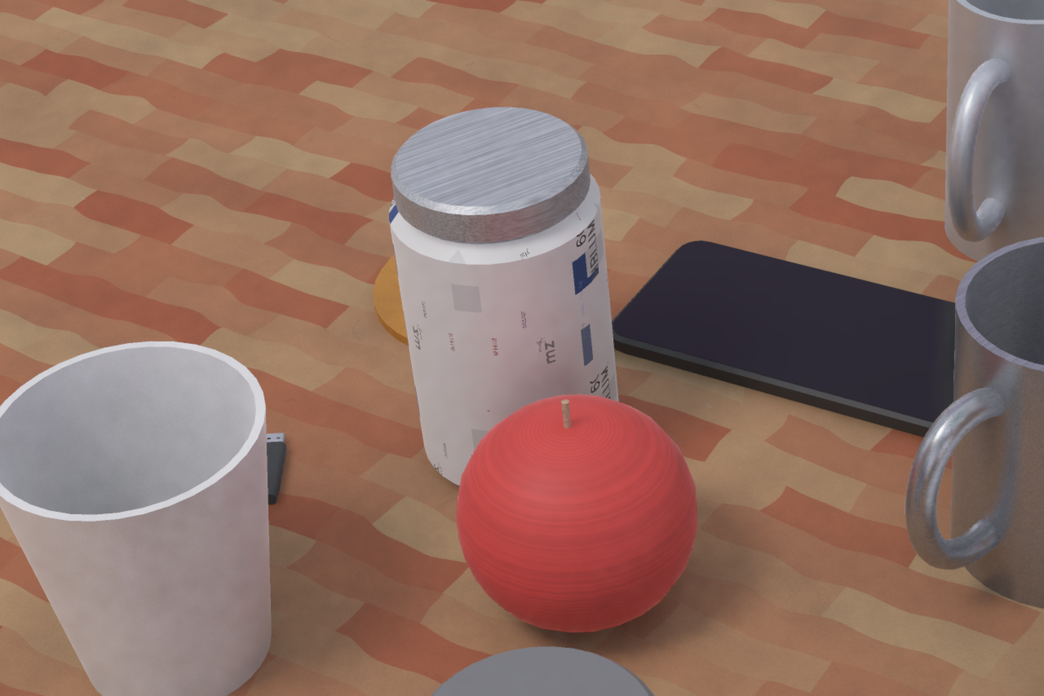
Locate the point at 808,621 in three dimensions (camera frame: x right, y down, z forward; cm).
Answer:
(9.6, 9.2, 76.8)

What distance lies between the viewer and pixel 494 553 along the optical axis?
740mm

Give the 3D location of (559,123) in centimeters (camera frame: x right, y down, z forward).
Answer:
(1.3, -7.8, 79.6)

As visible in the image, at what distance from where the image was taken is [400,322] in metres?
0.923

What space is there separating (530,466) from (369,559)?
0.343 feet

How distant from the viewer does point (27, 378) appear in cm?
92.4

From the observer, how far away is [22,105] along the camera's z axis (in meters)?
1.106

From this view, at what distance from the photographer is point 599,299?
801mm

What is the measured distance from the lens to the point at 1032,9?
3.009 ft

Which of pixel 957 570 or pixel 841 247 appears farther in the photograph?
pixel 841 247

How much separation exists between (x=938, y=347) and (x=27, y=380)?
14.28 inches

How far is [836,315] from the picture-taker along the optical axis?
0.892m

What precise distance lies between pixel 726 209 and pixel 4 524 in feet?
1.085

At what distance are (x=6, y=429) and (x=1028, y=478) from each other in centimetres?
33.1

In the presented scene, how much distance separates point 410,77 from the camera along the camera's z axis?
1.092m

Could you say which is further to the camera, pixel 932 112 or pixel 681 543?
pixel 932 112

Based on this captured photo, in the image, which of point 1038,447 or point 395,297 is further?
point 395,297
